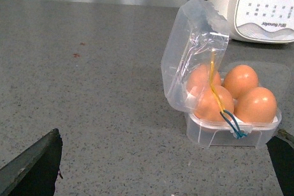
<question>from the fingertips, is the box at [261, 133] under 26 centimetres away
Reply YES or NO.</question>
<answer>YES.</answer>
